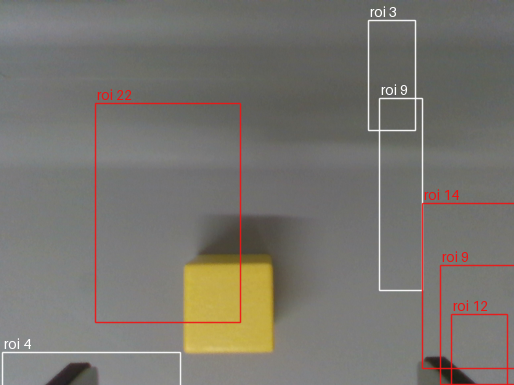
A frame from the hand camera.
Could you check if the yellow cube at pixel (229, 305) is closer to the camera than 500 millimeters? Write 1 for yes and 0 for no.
1
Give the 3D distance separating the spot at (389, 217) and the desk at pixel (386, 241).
~14 millimeters.
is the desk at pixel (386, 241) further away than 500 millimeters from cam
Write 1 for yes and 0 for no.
0
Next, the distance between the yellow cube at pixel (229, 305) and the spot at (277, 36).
~152 millimeters.
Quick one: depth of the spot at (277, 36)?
~279 millimeters.
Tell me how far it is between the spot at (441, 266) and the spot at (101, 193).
~199 millimeters.
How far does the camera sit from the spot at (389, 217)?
~282 millimeters.
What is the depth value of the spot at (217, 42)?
~280 millimeters.
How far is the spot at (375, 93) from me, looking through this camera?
~280 millimeters.
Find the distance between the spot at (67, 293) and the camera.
~285 millimeters.
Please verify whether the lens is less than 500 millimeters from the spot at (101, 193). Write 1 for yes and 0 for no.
1
